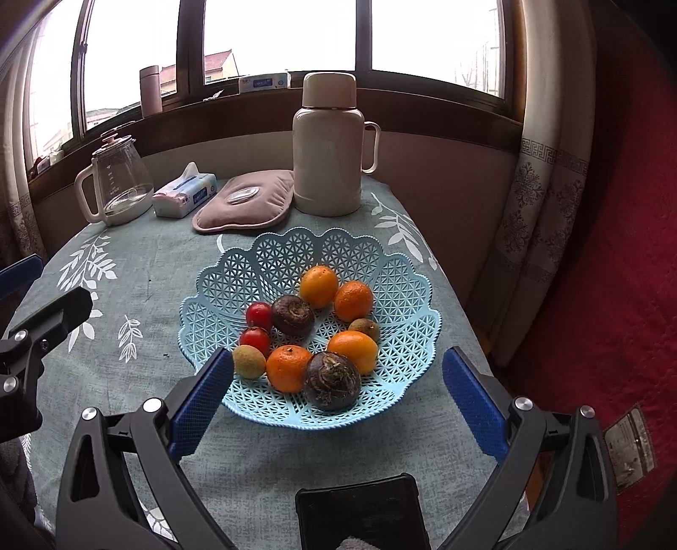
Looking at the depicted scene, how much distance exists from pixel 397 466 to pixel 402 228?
13.06 inches

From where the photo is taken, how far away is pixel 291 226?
39.3 cm

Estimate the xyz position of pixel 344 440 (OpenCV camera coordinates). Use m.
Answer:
(0.006, 0.117, 0.162)

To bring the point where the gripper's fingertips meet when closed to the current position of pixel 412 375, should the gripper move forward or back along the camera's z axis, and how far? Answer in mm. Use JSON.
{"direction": "forward", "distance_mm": 36}

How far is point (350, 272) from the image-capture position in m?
0.286

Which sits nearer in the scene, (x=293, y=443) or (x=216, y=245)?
(x=293, y=443)

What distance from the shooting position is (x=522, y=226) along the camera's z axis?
655 millimetres

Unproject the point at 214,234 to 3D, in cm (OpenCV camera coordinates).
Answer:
(-19.3, -6.8, 37.8)

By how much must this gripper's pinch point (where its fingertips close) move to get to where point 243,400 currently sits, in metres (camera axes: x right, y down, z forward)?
(-0.066, 0.049, 0.031)

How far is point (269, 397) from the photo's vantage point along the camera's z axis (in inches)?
7.16

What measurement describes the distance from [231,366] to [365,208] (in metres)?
0.404

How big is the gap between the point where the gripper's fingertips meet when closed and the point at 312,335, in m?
0.118

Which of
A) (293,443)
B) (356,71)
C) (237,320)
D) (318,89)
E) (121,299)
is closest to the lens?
(293,443)

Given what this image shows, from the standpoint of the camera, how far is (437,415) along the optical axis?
17.2 centimetres

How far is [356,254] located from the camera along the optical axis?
0.284 metres

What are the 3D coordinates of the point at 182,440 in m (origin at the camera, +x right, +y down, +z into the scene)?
(-0.049, 0.052, 0.061)

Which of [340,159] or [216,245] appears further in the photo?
[340,159]

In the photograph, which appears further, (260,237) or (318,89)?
(318,89)

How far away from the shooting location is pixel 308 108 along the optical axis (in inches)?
13.92

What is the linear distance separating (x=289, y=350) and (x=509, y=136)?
2.858 ft

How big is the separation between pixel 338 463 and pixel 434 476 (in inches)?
2.73

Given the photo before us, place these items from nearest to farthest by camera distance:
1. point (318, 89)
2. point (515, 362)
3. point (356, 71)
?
point (318, 89), point (356, 71), point (515, 362)

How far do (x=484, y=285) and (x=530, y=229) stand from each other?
0.996 feet

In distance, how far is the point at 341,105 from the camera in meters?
0.340

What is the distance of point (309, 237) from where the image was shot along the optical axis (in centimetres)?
29.0

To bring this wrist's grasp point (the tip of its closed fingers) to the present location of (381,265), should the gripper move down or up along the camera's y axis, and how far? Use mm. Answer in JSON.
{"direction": "up", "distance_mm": 50}

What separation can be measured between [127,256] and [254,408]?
37.6cm
